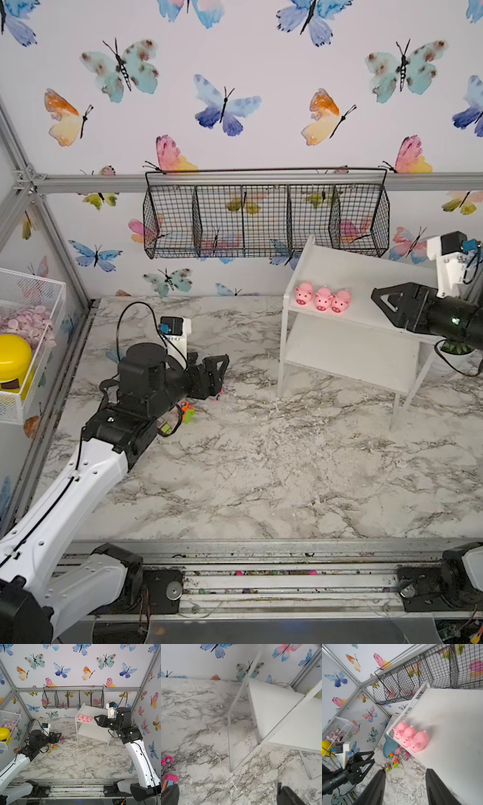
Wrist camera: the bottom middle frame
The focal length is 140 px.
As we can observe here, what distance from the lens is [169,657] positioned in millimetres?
424

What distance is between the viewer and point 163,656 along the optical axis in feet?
1.361

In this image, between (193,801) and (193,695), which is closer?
(193,801)

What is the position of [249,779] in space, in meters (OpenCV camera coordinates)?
(0.020, 0.143, 0.407)

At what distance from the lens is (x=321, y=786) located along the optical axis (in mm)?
515

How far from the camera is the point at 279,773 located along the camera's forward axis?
465 millimetres

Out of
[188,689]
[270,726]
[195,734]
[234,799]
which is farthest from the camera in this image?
[188,689]

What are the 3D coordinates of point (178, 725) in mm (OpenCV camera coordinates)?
(-188, 3, 392)

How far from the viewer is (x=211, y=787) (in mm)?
348

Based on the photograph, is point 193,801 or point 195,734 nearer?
point 193,801

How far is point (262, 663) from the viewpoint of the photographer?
0.637 m

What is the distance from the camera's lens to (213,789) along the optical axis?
1.146 feet

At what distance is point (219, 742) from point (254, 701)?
0.170 m

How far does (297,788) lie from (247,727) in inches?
9.23

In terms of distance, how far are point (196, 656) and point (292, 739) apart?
402 mm

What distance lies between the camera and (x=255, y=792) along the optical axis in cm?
39.6

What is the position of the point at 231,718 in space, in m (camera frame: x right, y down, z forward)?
(-0.039, -0.022, 0.503)

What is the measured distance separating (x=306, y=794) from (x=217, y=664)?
0.520 meters

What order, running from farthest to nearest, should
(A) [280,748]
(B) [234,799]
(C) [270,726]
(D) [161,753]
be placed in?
(A) [280,748] → (B) [234,799] → (D) [161,753] → (C) [270,726]

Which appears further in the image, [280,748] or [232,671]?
[232,671]

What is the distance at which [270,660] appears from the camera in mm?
649

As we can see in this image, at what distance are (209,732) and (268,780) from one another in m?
0.222

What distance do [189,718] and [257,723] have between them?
23.6 centimetres
